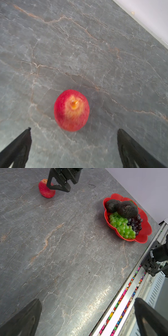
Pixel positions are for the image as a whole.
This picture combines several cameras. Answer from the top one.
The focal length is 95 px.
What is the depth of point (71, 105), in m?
0.13
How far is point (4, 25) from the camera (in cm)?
18.6
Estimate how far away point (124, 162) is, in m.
0.08
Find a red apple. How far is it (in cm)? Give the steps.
Pixel: (71, 110)
Endpoints: (53, 106), (88, 114)
Size in pixels = sqrt((88 - 53)^2 + (114 - 106)^2) = 36 px
True size ≈ 5.1 cm
Distance = focal length * true size / size in pixels = 95 * 5.1 / 36 = 13.5 cm
